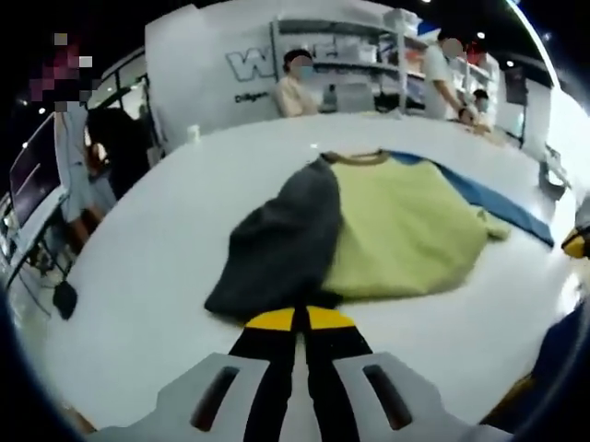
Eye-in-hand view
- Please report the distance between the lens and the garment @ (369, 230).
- approximately 19.3 cm
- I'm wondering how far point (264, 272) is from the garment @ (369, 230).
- approximately 11.2 cm
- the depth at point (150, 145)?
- approximately 179.3 cm
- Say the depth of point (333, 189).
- approximately 24.1 cm
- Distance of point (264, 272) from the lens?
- approximately 17.2 cm
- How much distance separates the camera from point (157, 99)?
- approximately 163.0 cm
